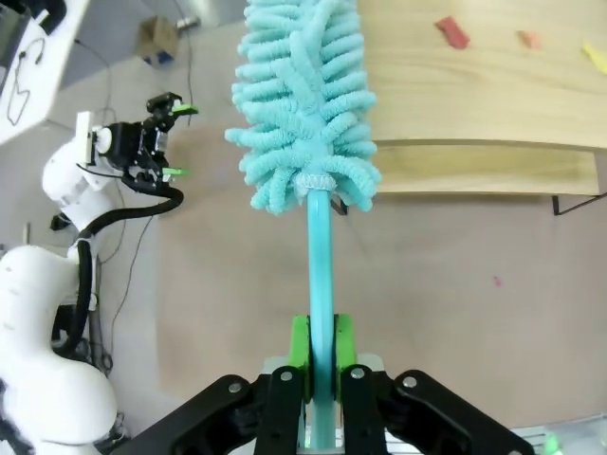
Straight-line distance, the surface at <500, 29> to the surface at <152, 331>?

approx. 193.6 centimeters

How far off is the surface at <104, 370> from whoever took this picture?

approx. 180.7 centimeters

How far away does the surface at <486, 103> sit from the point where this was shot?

approx. 22.8 centimeters

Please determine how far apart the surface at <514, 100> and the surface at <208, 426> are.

approx. 28.9 centimeters

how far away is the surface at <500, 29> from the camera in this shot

approx. 22.7 centimeters

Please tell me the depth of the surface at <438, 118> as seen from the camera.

approx. 23.8 centimeters

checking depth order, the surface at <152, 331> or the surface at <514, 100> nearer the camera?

the surface at <514, 100>

